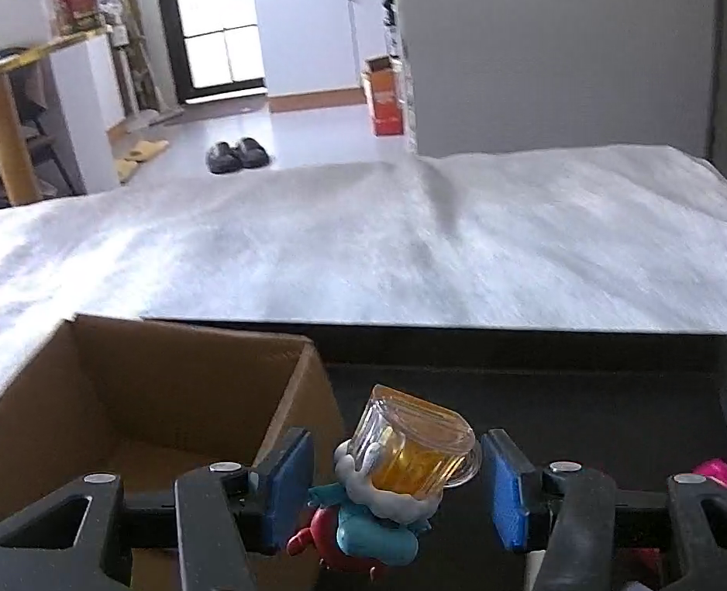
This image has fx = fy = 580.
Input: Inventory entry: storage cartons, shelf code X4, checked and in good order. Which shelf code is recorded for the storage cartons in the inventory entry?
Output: Shelf code X4.
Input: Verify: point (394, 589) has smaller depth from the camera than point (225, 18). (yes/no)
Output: yes
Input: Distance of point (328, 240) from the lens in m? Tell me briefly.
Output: Around 0.54 metres.
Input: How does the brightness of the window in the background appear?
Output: Very bright and overexposed.
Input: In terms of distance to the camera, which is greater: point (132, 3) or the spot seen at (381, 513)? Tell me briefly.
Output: Point (132, 3) is the more distant one.
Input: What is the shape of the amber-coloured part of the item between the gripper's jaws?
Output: It is shaped like a mug with a handle.
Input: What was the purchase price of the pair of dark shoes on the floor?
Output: The photo cannot show that.
